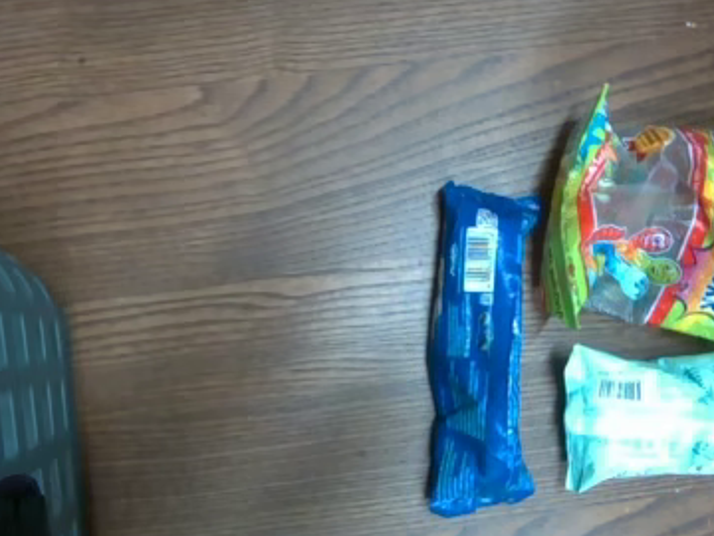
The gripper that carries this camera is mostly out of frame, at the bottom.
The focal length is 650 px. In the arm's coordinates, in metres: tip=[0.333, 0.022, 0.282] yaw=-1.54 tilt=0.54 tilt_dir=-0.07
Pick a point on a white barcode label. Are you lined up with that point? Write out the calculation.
White barcode label: at (478, 237)
Where the gripper would land: (345, 383)
Offset right in the picture ≈ 0.074 m
Offset up in the picture ≈ 0.084 m
Picture right, in the arm's axes = (cos(yaw), sin(yaw)) = (cos(-1.54), sin(-1.54)) = (0.031, -1.000)
Picture up, in the arm's axes = (-sin(yaw), cos(yaw)) = (1.000, 0.031)
Move = offset right * picture right + offset up * picture up = 0.074 * (0.031, -1.000) + 0.084 * (1.000, 0.031) = (0.086, -0.071) m
New position = tip + move = (0.333, 0.022) + (0.086, -0.071) = (0.419, -0.049) m
Distance to move = sqrt(0.086^2 + (-0.071)^2) = 0.112 m
Lined up (within 0.02 m)? 0.112 >= 0.02, so no
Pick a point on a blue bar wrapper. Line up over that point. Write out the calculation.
Blue bar wrapper: at (478, 479)
Where the gripper would land: (345, 383)
Offset right in the picture ≈ 0.074 m
Offset up in the picture ≈ -0.050 m
Picture right, in the arm's axes = (cos(yaw), sin(yaw)) = (cos(-1.54), sin(-1.54)) = (0.031, -1.000)
Picture up, in the arm's axes = (-sin(yaw), cos(yaw)) = (1.000, 0.031)
Move = offset right * picture right + offset up * picture up = 0.074 * (0.031, -1.000) + (-0.050) * (1.000, 0.031) = (-0.048, -0.076) m
New position = tip + move = (0.333, 0.022) + (-0.048, -0.076) = (0.285, -0.054) m
Distance to move = sqrt((-0.048)^2 + (-0.076)^2) = 0.090 m
Already lined up (within 0.02 m)? 0.090 >= 0.02, so no
